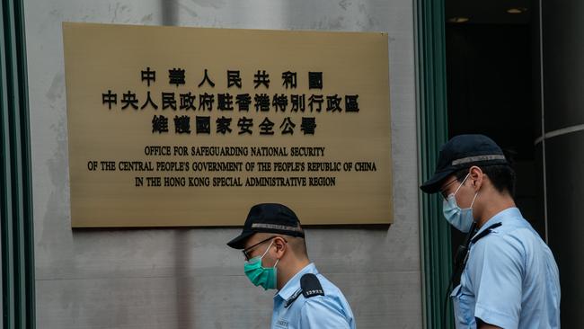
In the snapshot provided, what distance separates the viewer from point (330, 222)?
600cm

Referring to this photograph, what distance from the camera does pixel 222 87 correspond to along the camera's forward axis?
19.2 feet

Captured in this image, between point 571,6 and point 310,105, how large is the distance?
220cm

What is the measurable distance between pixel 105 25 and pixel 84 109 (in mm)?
522

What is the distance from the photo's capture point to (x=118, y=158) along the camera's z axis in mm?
5695

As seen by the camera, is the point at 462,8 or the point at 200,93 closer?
the point at 200,93

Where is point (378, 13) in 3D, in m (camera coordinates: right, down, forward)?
(0.56, -0.98, 6.20)

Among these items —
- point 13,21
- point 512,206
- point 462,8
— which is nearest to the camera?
point 512,206

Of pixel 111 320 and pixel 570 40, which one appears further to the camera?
pixel 570 40

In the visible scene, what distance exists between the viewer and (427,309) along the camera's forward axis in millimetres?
6102

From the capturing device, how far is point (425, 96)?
6.23 meters

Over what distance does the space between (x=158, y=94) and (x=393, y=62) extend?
1.55 metres

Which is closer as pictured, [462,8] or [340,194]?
[340,194]

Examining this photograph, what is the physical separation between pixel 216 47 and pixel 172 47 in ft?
0.91

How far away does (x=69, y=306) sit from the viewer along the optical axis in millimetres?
5590

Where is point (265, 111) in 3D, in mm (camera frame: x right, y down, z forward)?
(-164, -325, 5910)

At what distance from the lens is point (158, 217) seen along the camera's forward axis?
5734 mm

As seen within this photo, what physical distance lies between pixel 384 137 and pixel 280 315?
99.0 inches

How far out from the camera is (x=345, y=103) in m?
6.07

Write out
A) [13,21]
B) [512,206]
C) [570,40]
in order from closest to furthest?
[512,206], [13,21], [570,40]

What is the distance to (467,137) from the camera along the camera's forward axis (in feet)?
11.6

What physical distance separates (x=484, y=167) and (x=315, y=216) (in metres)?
2.58

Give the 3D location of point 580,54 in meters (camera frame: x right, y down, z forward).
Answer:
(2.02, -0.77, 6.69)
